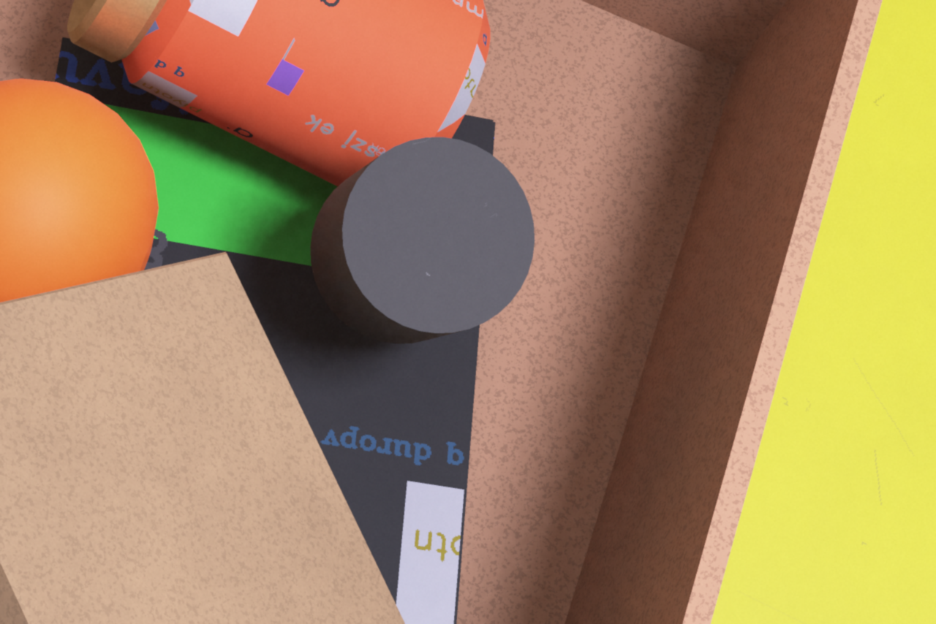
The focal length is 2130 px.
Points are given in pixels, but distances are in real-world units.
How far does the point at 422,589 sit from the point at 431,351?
67 mm

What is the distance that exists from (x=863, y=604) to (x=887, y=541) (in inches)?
0.84

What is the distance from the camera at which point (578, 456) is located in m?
0.60

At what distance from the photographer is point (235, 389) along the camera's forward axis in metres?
0.49

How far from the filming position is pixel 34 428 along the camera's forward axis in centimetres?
43.8

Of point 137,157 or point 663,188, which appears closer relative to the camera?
point 137,157

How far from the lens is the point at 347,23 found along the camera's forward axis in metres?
0.54

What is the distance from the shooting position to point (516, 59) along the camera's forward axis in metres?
0.64

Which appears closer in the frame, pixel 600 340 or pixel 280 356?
pixel 280 356

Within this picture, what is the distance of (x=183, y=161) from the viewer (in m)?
0.59

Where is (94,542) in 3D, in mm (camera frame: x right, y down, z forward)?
(-76, 47, 436)

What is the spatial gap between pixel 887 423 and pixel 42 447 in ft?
0.94

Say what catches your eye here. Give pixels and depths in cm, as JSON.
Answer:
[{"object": "cylinder", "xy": [423, 242], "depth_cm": 50.7}]

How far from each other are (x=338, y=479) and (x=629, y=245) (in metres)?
0.12

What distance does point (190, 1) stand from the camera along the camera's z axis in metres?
0.53

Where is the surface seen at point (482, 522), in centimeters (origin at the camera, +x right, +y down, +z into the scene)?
(0.4, 5.7, 58.3)

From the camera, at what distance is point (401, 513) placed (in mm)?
564
